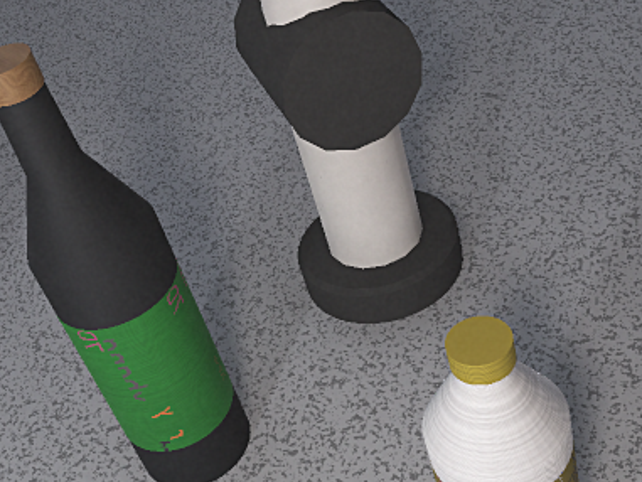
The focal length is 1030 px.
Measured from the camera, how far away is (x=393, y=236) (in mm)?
718

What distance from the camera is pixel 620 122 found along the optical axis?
84.5 centimetres

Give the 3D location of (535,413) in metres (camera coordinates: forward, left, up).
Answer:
(0.464, -0.096, -0.078)

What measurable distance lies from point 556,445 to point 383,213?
0.269 metres

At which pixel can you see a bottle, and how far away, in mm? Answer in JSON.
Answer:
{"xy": [506, 476], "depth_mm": 462}

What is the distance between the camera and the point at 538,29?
98.1 centimetres

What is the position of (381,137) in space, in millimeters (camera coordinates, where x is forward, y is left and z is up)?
(650, -38, 64)

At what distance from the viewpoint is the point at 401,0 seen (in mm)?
1089

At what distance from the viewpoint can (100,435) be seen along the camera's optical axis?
0.719 meters

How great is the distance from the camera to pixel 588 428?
0.625m

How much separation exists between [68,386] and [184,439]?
0.552 ft

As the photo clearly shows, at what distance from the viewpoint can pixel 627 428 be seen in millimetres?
619

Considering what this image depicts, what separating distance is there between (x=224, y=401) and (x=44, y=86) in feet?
0.770

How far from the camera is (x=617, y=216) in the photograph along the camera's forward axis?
762 mm
